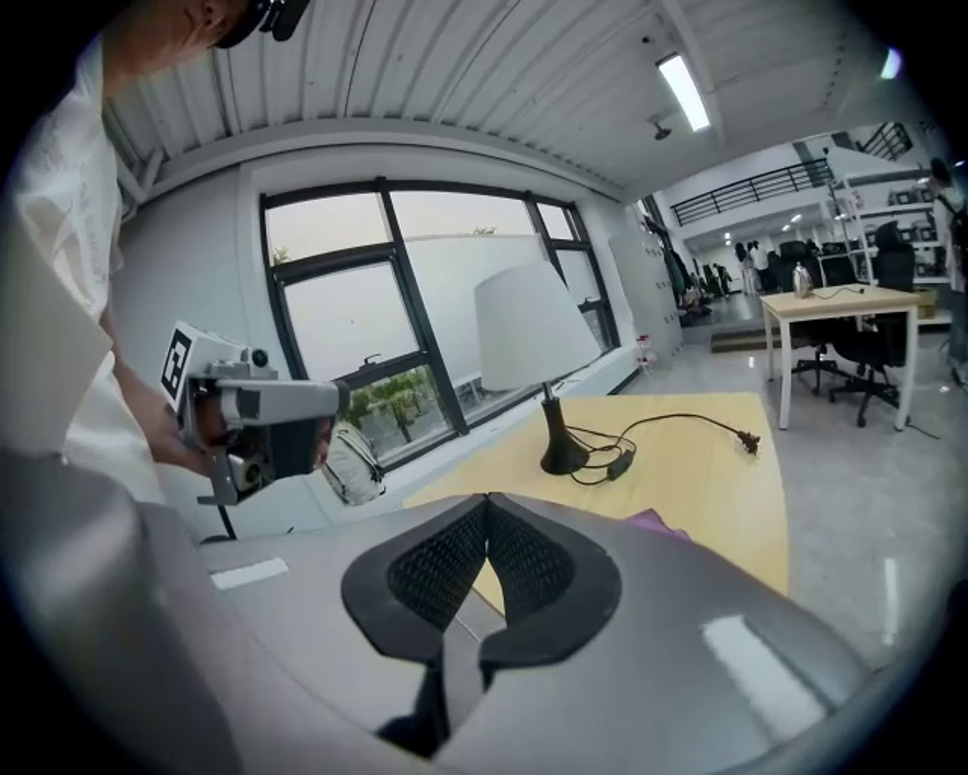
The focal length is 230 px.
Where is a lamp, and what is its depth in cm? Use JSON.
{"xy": [536, 338], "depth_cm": 30.2}
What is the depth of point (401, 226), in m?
1.555
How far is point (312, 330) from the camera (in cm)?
123.9
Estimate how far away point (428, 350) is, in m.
1.601
